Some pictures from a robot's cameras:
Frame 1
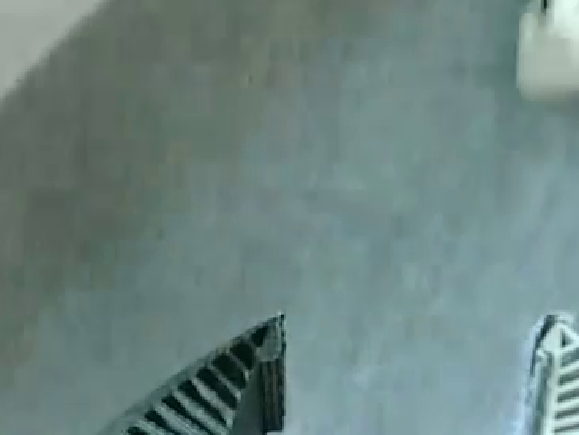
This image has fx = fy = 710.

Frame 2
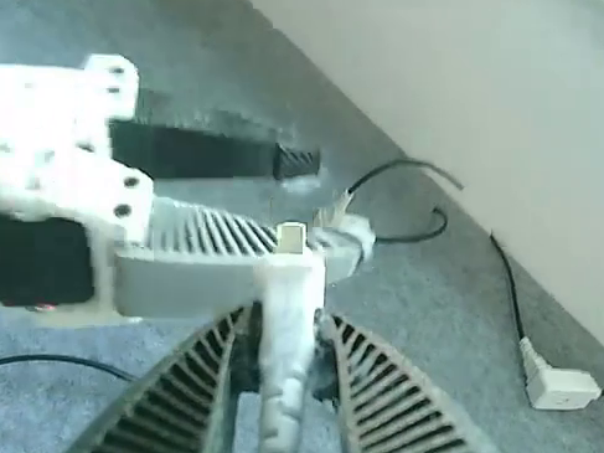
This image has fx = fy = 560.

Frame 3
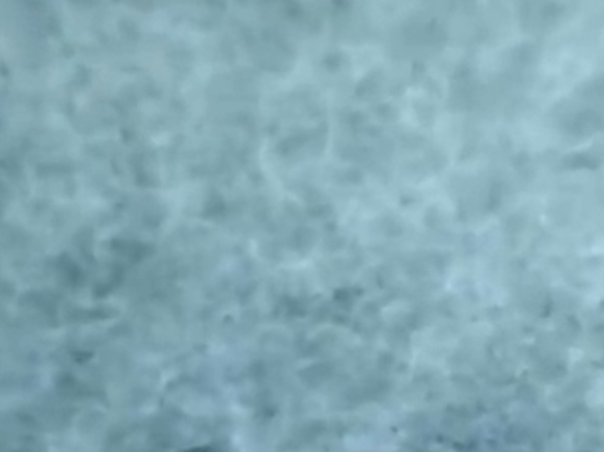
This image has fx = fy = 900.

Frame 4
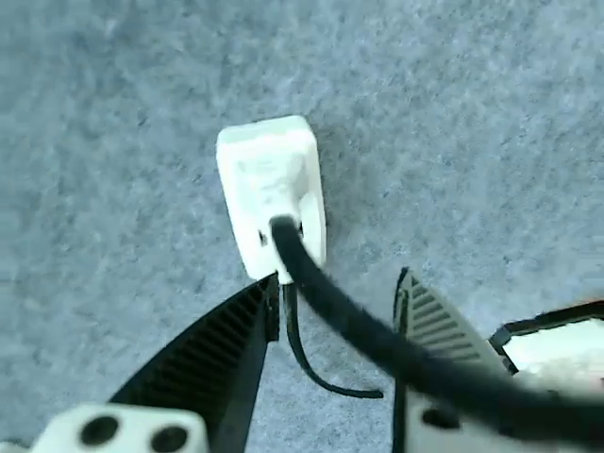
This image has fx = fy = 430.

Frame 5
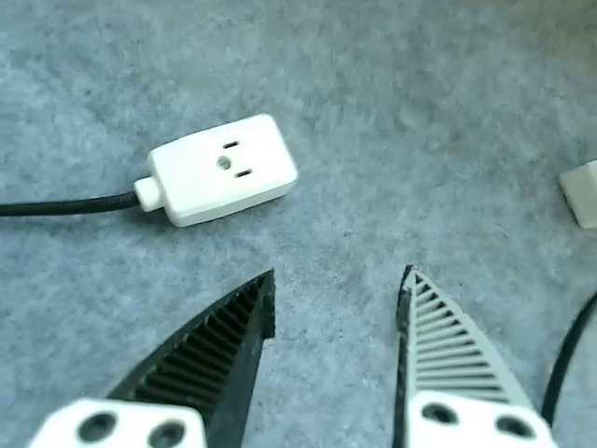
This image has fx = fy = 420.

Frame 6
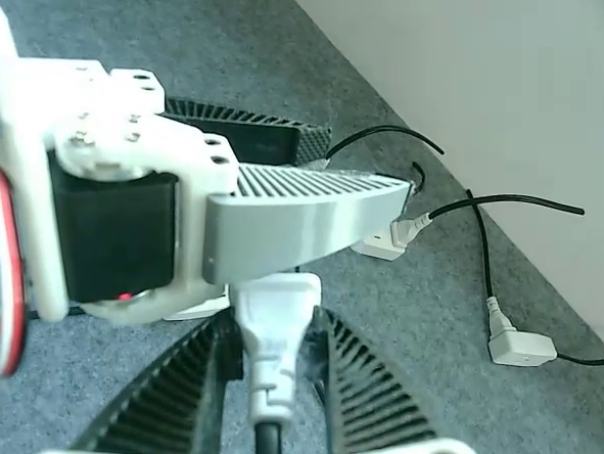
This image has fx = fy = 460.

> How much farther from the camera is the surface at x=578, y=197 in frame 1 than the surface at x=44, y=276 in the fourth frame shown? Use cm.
9.8
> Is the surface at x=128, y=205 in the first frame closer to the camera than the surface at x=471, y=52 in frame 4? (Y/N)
N
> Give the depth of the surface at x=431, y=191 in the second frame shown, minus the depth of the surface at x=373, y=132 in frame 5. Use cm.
38.3
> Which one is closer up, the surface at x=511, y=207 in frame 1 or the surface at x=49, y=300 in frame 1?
surface at x=511, y=207 in frame 1
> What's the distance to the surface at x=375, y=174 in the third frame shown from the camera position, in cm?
10.0
